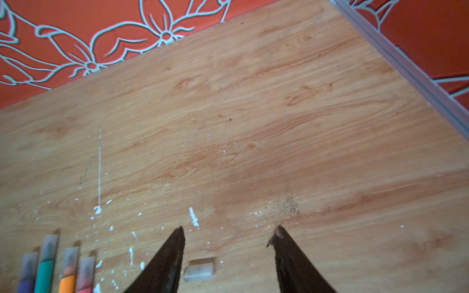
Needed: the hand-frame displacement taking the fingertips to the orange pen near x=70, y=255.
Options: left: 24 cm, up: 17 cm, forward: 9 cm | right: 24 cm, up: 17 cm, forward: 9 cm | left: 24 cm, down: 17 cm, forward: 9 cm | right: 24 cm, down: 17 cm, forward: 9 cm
left: 24 cm, down: 17 cm, forward: 9 cm
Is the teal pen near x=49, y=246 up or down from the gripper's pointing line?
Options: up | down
down
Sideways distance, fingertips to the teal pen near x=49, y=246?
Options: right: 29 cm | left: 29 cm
left: 29 cm
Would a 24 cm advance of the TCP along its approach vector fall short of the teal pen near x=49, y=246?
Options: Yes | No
No
